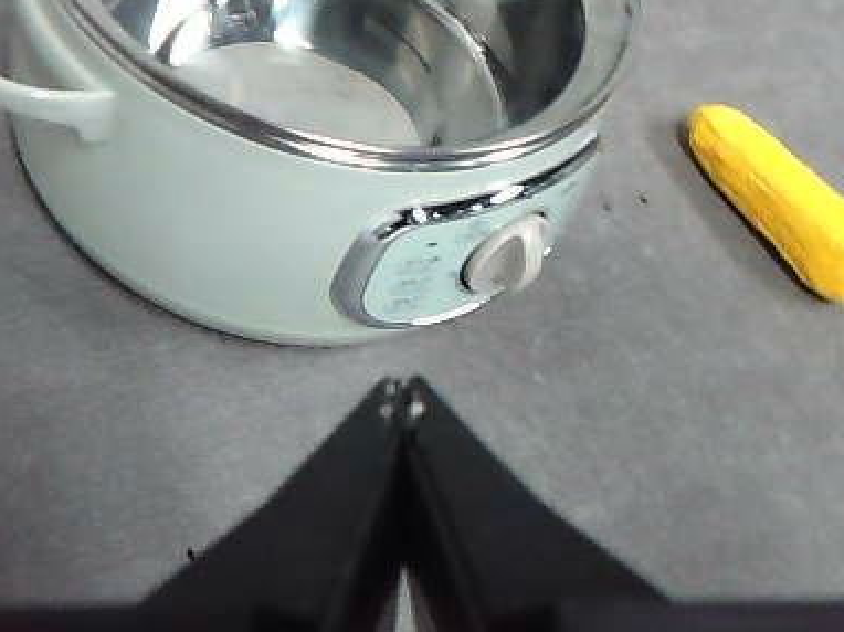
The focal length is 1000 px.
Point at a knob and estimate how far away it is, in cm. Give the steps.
Location: (504, 264)
Endpoints: (475, 293), (544, 224)
Apparent span = √((544 - 475)² + (293 - 224)²) = 98 px
True span ≈ 3.8 cm
Distance = focal length × true span / apparent span = 1000 × 3.8 / 98 = 38.8 cm
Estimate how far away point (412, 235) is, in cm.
34.3
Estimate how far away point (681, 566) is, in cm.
41.8
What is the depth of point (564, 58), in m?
0.423
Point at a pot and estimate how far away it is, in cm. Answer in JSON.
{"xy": [328, 9], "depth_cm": 50.6}
